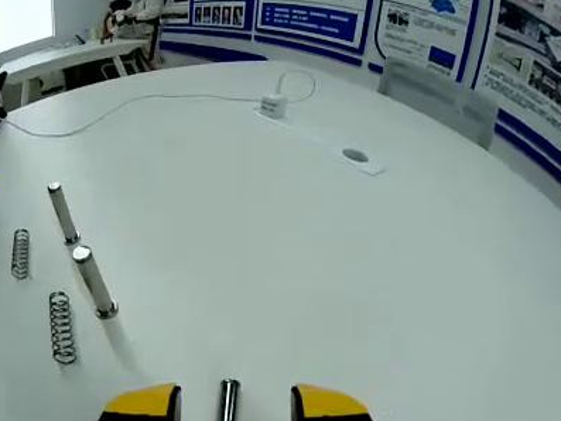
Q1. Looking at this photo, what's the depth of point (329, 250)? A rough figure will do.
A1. Its depth is about 0.26 m.

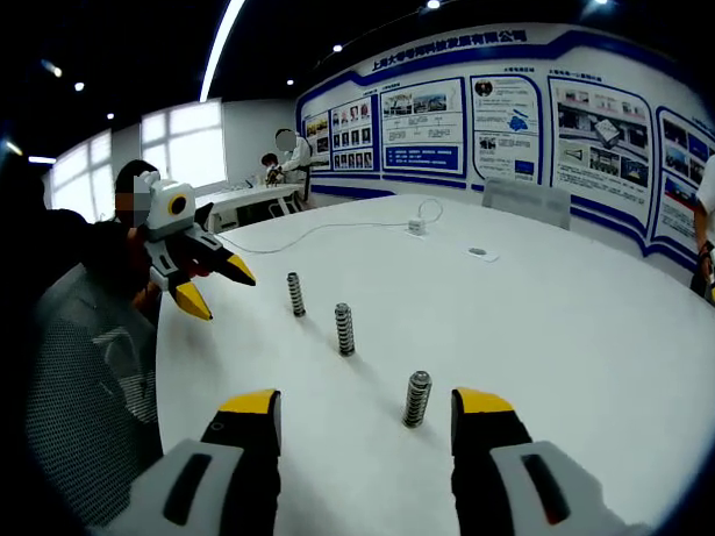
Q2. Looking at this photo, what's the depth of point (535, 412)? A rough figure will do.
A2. Its depth is about 0.15 m.

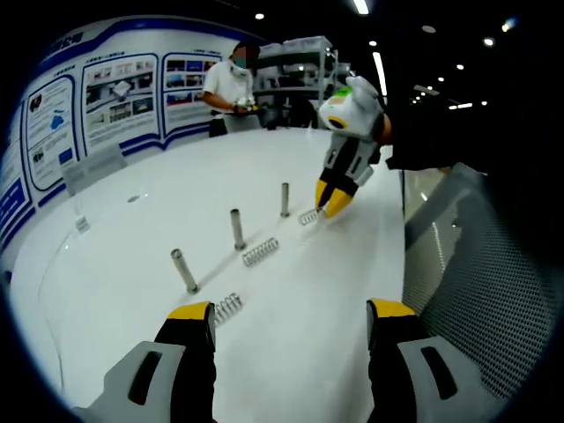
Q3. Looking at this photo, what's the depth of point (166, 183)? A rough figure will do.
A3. Its depth is about 0.46 m.

